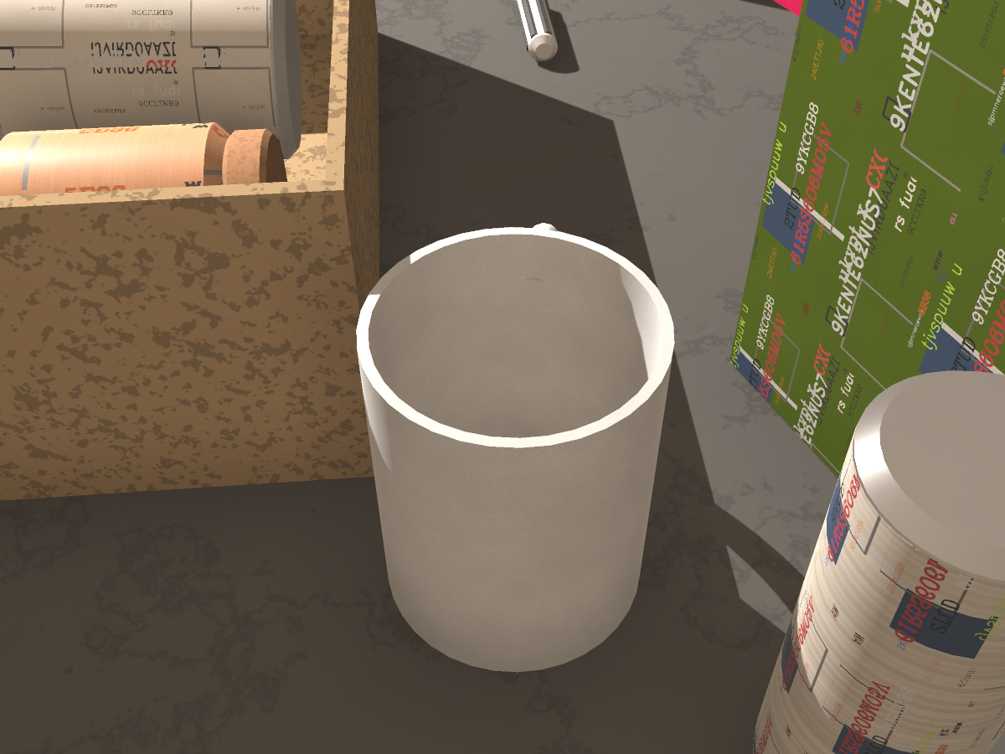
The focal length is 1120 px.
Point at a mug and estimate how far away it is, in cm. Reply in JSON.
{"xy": [512, 508], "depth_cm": 27.4}
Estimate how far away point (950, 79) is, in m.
0.276
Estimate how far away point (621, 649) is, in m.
0.336
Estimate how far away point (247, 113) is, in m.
0.415
